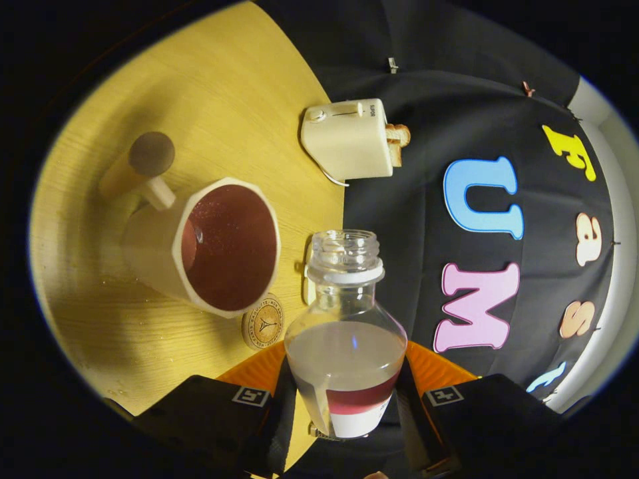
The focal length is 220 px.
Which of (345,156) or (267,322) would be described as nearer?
(267,322)

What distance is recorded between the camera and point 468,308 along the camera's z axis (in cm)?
55.9

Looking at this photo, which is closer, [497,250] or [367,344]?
[367,344]

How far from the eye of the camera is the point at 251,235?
0.143m

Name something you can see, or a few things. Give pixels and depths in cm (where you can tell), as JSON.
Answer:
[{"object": "wooden tabletop", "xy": [118, 332]}, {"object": "cream toaster", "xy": [347, 140], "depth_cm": 34.2}, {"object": "round coaster", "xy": [262, 324], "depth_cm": 25.9}, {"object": "bottle", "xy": [345, 332], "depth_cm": 8.5}, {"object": "cup", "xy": [217, 249]}]

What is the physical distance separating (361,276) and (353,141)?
13.23 inches

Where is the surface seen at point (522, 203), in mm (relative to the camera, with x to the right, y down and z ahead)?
(701, -159, 505)

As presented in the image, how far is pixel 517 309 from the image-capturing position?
48.5 centimetres

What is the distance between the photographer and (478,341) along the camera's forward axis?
528 mm

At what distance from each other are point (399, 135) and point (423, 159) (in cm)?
32.1

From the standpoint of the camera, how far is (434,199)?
63.0 cm

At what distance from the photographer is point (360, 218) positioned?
71.2 centimetres

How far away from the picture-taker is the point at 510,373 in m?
0.441

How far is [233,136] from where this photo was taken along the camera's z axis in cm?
22.9

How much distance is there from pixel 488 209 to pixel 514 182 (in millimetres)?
186

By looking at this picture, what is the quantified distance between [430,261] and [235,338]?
0.608 m

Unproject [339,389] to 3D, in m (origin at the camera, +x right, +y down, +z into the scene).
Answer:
(0.006, 0.077, 0.075)

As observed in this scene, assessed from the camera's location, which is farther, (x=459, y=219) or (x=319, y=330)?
(x=459, y=219)
